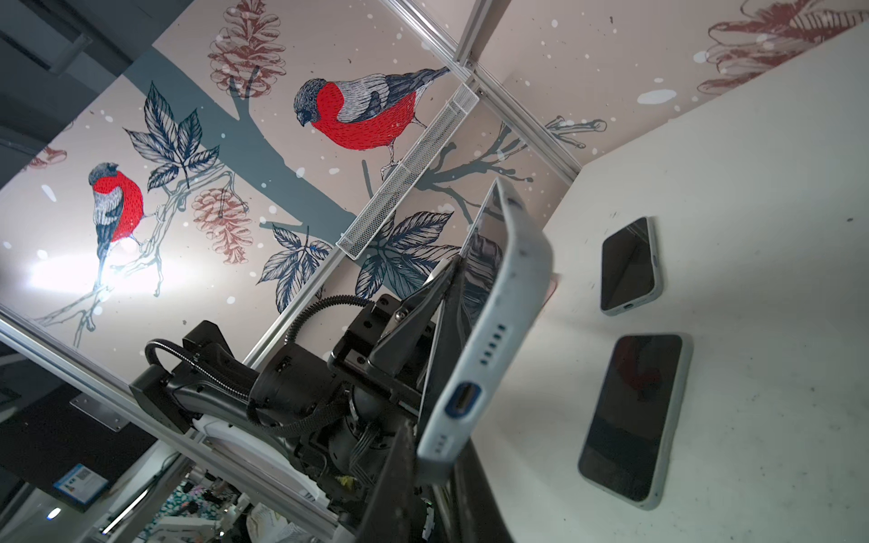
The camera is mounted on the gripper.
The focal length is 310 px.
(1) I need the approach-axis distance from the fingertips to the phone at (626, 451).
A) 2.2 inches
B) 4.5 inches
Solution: B
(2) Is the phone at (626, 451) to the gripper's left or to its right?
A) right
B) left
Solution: A
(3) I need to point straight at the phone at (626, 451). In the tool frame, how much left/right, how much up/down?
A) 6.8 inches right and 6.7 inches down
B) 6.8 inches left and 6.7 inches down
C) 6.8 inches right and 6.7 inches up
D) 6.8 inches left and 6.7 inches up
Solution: A
